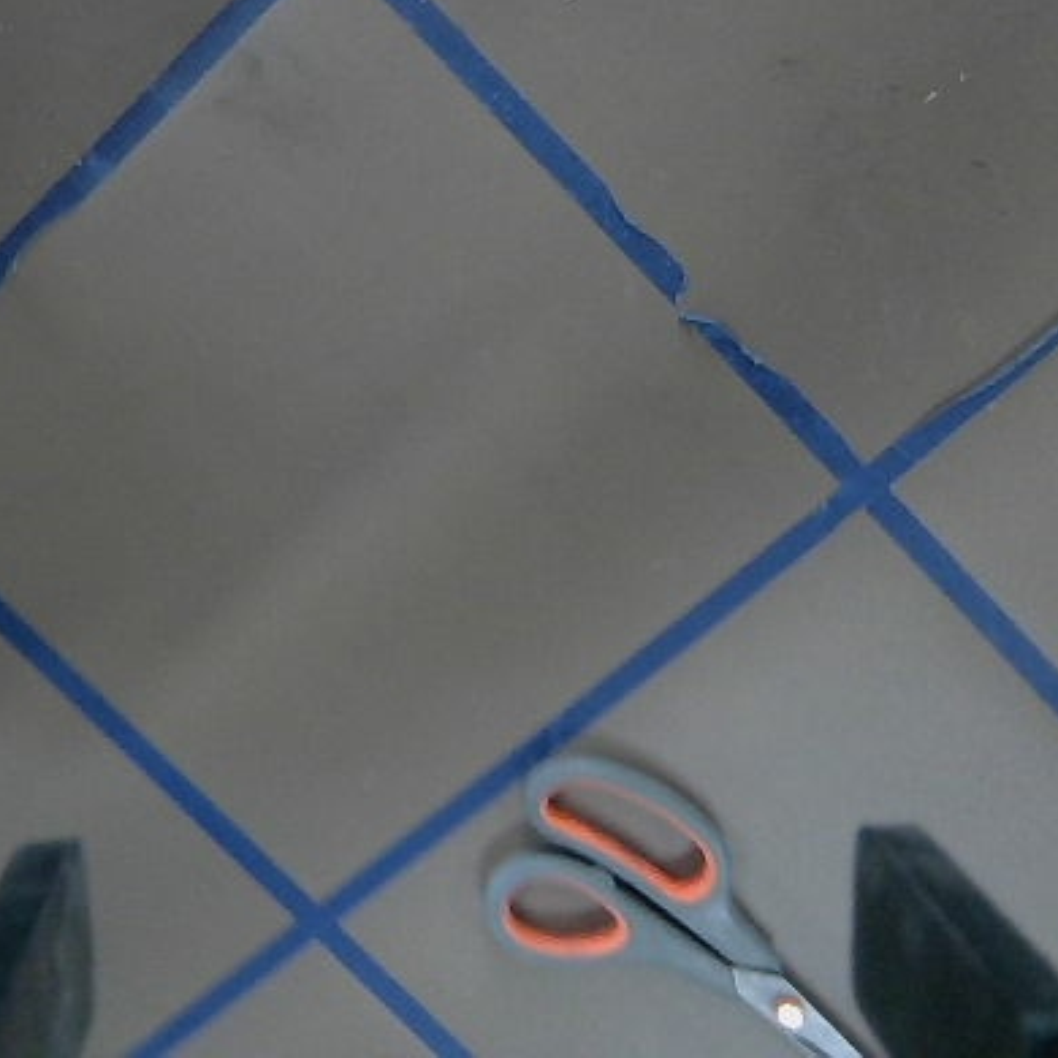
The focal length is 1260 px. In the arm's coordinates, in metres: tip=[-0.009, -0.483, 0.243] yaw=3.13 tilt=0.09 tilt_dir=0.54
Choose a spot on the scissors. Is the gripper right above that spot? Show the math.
Scissors: at (663, 910)
Going straight down, the gripper lands at: (468, 475)
Gap right in the picture ≈ 0.064 m
Gap up in the picture ≈ -0.153 m
Picture right, in the arm's axes = (cos(yaw), sin(yaw)) = (cos(3.13), sin(3.13)) = (-1.000, 0.012)
Picture up, in the arm's axes = (-sin(yaw), cos(yaw)) = (-0.012, -1.000)
Move = gap right × picture right + gap up × picture up = 0.064 × (-1.000, 0.012) + (-0.153) × (-0.012, -1.000) = (-0.062, 0.154) m
New position = tip + move = (-0.009, -0.483) + (-0.062, 0.154) = (-0.071, -0.329) m
Length of the move = √((-0.062)² + 0.154²) = 0.166 m
Lined up (within 0.02 m)? 0.166 ≥ 0.02, so no
